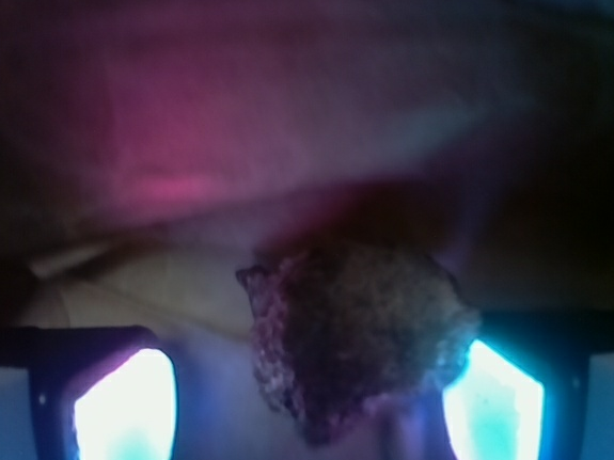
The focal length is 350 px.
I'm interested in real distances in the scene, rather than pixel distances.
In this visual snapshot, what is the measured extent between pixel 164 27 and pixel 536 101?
12.2 cm

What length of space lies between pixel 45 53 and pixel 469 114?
137 millimetres

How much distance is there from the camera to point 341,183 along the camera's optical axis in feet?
0.36

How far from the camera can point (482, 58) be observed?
0.365 ft

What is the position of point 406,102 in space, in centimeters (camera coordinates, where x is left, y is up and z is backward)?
(-3.1, 4.0, -11.1)

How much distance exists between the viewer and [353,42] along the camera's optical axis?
0.360 ft

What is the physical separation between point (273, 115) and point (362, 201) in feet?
0.13

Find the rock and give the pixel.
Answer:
(356,332)

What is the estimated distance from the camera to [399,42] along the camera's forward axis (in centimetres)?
11.0

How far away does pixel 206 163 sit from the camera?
0.360 ft

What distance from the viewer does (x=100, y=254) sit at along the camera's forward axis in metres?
0.11

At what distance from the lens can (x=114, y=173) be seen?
109mm

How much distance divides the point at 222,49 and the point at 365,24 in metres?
0.05

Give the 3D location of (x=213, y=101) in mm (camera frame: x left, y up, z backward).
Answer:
(30, 40, -109)

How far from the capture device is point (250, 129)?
0.359 feet
